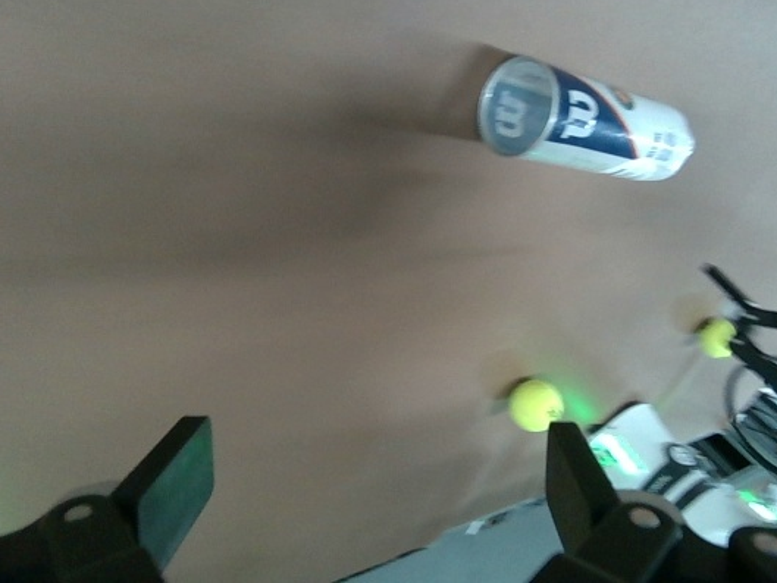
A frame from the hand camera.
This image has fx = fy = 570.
To point the jaws dead-on at the can @ 544,113, how much should they move horizontally and vertically in the gripper's own frame in inches?
4 inches right, 5 inches up

How far forward along the approach axis does the can @ 544,113 sit relative to the gripper's fingertips in inches?
10 inches

